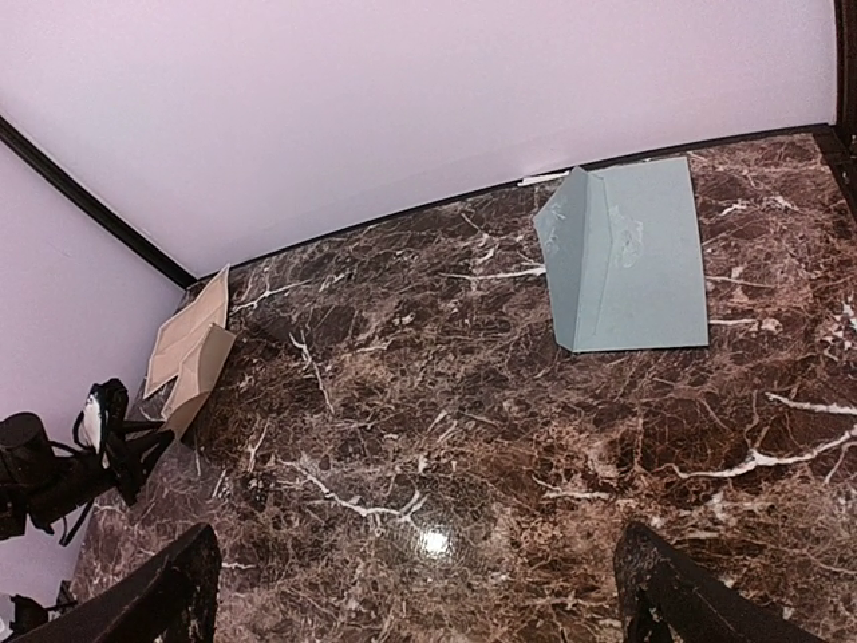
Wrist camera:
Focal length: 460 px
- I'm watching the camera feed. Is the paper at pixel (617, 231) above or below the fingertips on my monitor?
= Above.
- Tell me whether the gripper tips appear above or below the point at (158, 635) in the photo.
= Above.
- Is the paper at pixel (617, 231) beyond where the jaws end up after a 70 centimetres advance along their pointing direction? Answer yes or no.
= No.
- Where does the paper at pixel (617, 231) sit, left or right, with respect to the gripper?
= right
